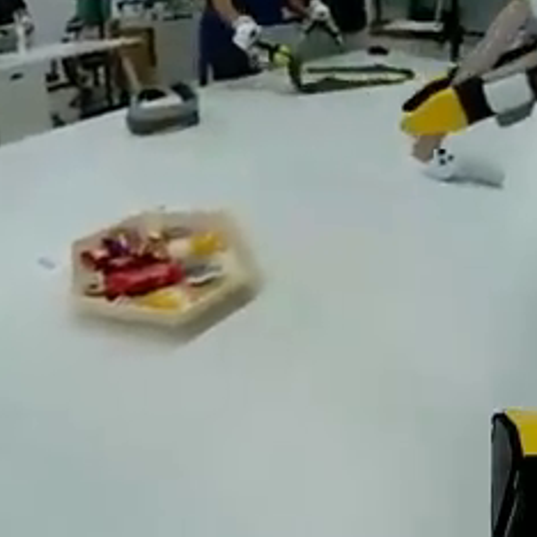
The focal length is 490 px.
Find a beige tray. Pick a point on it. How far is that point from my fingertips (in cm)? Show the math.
Where the fingertips would meet: at (198, 386), depth ~ 12.4 cm
Beige tray: at (232, 290), depth ~ 50.1 cm
Forward = object depth - fingertip depth = 50.1 - 12.4 = 37.7 cm
Right of the fingertips ~ 2.8 cm
Down from the fingertips ~ 4.5 cm
Total distance = sqrt(forward**2 + right**2 + down**2) = sqrt(37.7**2 + 2.8**2 + 4.5**2) = 38.1 cm
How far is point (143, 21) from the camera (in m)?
4.822
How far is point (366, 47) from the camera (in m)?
2.097
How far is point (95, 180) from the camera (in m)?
0.825
